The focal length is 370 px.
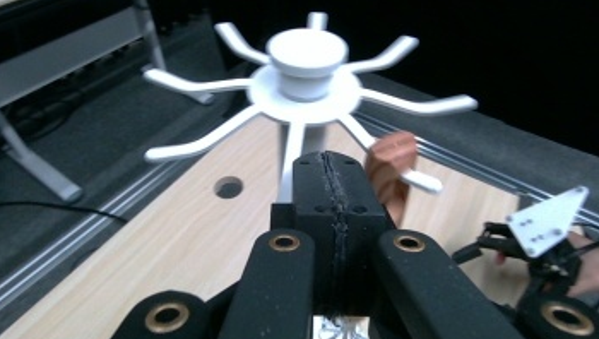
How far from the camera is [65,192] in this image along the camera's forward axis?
4.610 feet

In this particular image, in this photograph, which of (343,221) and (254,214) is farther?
(254,214)

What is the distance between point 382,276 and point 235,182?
0.584m

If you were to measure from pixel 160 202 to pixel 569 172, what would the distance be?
1.623 meters

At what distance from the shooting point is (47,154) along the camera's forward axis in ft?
5.242

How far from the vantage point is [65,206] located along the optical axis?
141.1 centimetres

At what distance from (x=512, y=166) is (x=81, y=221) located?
171.3cm

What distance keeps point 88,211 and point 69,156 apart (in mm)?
355

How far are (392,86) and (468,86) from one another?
1.145 feet

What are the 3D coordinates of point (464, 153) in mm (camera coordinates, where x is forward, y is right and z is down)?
(1588, 700, -70)

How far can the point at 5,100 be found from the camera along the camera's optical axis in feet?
4.721

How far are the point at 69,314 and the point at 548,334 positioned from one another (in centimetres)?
57.5

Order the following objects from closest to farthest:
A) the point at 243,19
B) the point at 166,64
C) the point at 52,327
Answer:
the point at 52,327, the point at 243,19, the point at 166,64

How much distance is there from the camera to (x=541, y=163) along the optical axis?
155.6cm

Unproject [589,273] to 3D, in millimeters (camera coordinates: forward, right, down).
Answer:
(427, 327, 117)

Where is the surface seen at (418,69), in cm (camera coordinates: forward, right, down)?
(155.3, 49.7, -41.9)

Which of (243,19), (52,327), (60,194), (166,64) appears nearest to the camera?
(52,327)

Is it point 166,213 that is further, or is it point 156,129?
point 156,129

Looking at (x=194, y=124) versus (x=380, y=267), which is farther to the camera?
(x=194, y=124)

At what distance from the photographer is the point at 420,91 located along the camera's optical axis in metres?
1.618

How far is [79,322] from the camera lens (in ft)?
1.572

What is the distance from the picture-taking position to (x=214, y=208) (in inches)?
23.77

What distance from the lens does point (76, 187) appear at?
1421mm
